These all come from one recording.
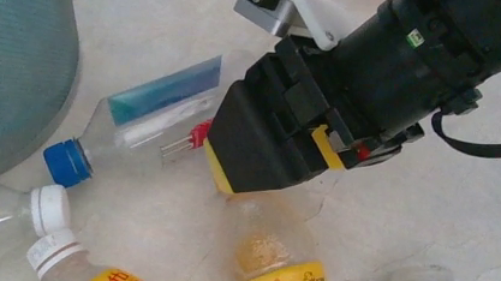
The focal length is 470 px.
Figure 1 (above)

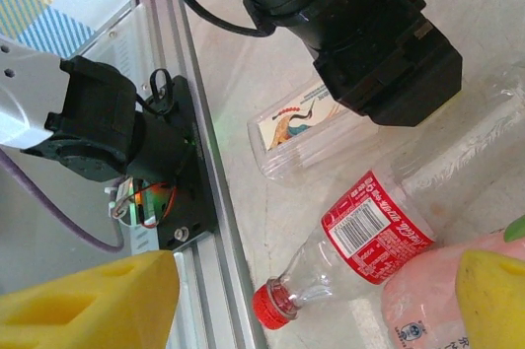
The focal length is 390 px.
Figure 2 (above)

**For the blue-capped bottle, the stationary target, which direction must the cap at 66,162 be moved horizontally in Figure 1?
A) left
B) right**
B) right

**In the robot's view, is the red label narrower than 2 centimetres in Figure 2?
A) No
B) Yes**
A) No

